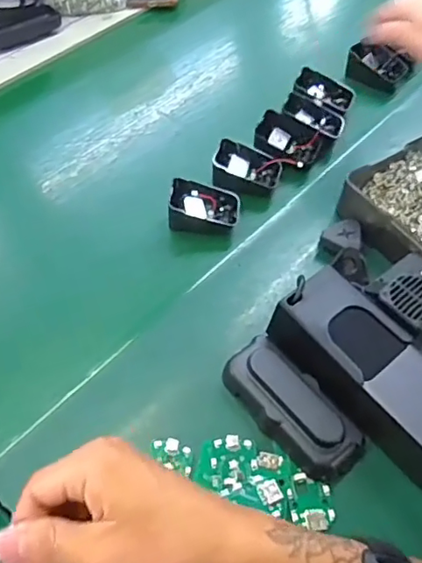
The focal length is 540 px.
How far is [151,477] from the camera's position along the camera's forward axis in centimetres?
28.4

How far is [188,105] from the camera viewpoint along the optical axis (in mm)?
641

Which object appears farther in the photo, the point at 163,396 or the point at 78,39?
the point at 78,39

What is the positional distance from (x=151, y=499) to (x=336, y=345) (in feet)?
0.59

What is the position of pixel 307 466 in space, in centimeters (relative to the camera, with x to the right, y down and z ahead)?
(6.6, 12.7, 39.4)

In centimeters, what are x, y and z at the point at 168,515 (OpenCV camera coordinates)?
(-2.2, 11.4, 27.5)

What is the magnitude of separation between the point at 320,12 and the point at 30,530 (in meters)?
0.96

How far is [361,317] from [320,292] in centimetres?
3.4

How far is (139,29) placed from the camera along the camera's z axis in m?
0.79

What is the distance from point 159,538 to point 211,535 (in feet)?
0.09

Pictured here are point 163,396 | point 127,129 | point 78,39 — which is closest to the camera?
point 163,396

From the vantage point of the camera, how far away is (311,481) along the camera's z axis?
396 mm

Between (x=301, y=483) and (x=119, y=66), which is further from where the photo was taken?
(x=119, y=66)

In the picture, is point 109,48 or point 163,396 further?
point 109,48

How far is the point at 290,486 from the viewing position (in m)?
0.39

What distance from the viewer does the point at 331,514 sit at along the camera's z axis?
0.39 meters

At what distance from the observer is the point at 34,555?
0.899 ft

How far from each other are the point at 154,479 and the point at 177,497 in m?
0.01

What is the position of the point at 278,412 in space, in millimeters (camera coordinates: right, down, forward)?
(47, 92, 398)

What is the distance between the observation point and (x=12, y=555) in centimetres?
27.4

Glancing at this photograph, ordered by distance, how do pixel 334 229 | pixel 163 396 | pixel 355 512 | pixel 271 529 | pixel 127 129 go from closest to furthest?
pixel 271 529 → pixel 355 512 → pixel 163 396 → pixel 334 229 → pixel 127 129

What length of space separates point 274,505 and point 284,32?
0.79 metres

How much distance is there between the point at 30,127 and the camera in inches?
29.42
